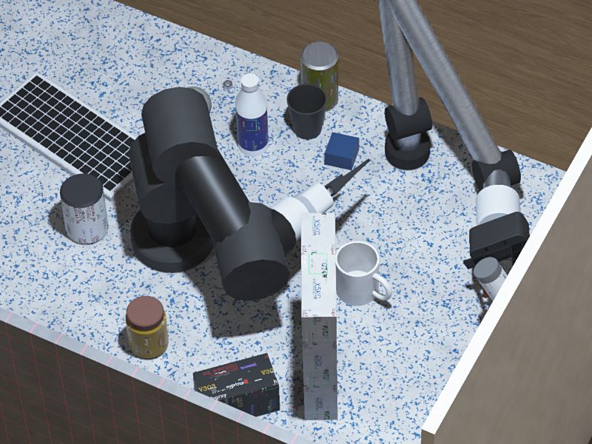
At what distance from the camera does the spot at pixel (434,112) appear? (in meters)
5.08 m from the camera.
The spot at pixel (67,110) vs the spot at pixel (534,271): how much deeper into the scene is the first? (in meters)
Close to 0.73 m.
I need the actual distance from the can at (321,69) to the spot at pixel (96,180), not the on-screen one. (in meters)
I get 0.45 m.
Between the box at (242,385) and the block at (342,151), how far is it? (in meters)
I get 0.54 m.
